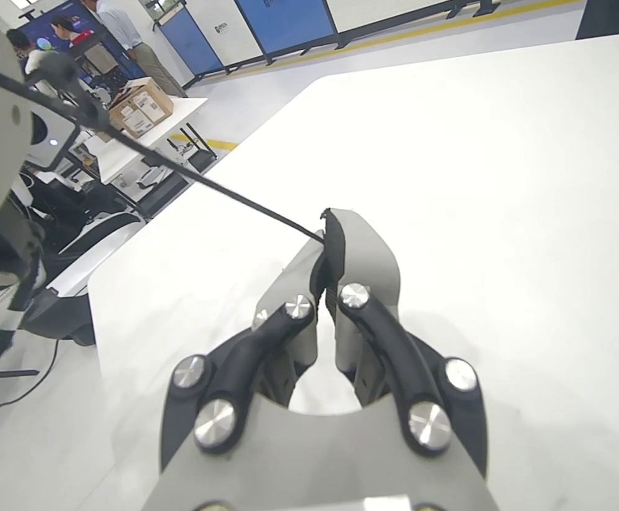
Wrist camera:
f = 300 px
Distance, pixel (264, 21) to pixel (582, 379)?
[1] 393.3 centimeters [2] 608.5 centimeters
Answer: 1
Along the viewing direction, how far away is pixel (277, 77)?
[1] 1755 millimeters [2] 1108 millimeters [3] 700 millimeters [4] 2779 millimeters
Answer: 4
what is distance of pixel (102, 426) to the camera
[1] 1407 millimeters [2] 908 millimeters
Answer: 1
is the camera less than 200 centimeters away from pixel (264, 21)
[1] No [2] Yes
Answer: 1
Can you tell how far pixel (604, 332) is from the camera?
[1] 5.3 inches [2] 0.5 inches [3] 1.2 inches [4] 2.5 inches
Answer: 1
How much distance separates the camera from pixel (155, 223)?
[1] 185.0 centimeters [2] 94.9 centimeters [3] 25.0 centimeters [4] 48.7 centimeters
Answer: 4
